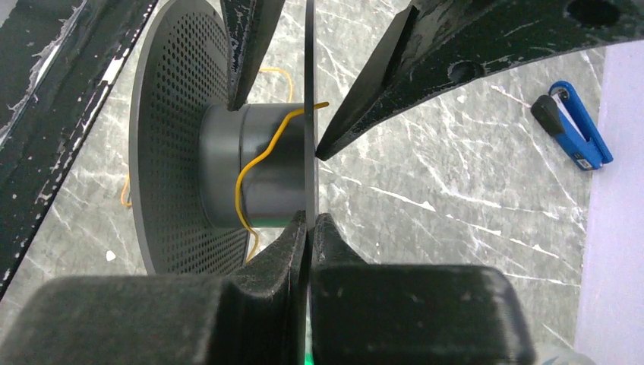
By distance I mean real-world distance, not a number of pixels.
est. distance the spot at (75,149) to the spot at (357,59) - 0.36 m.
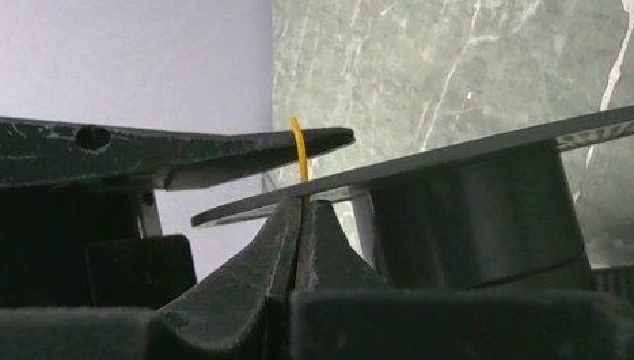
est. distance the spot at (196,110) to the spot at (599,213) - 0.59 m.
